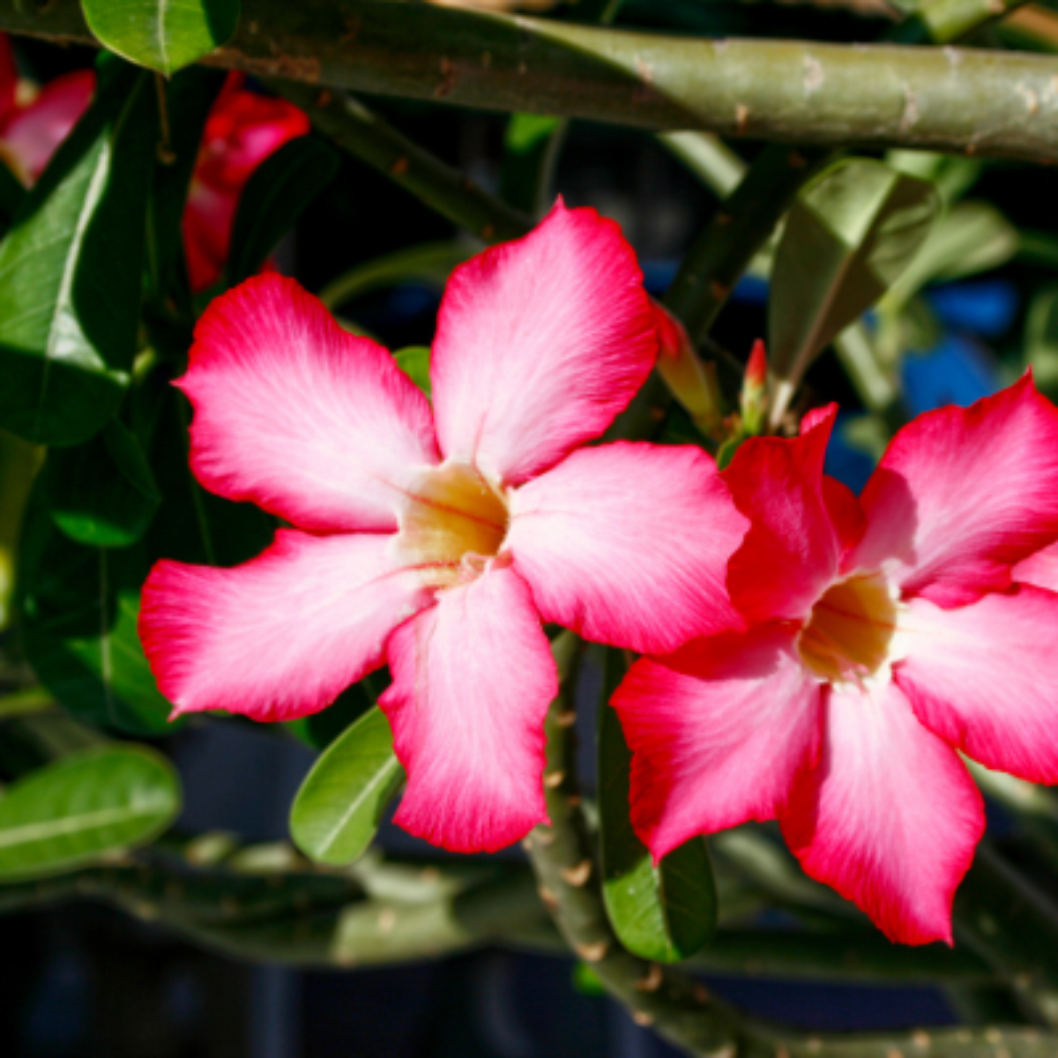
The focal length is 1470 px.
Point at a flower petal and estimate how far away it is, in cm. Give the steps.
Position in the image: (472, 715)
Edges: (466, 850), (490, 567)
Size in pixels = √((490 − 466)² + (850 − 567)²) = 284 px
Actual size ≈ 3.2 cm
Depth = focal length × actual size ÷ size in pixels = 1470 × 3.2 ÷ 284 = 16.6 cm
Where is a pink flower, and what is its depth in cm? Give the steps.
Position in the image: (443, 517)
Edges: (242, 712), (649, 310)
Size in pixels = √((649 − 242)² + (712 − 310)²) = 572 px
Actual size ≈ 6.8 cm
Depth = focal length × actual size ÷ size in pixels = 1470 × 6.8 ÷ 572 = 17.5 cm
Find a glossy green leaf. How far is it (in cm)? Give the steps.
Position in the image: (630, 868)
Edges: (604, 651), (675, 961)
Size in pixels = √((675 − 604)² + (961 − 651)²) = 318 px
Actual size ≈ 4.4 cm
Depth = focal length × actual size ÷ size in pixels = 1470 × 4.4 ÷ 318 = 20.3 cm
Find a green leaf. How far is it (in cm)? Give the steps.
Position in the image: (72, 276)
Edges: (27, 437), (125, 67)
Size in pixels = √((125 − 27)² + (437 − 67)²) = 383 px
Actual size ≈ 5.5 cm
Depth = focal length × actual size ÷ size in pixels = 1470 × 5.5 ÷ 383 = 21.1 cm
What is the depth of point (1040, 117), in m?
0.22
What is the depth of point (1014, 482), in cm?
17.2
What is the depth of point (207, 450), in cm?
18.0
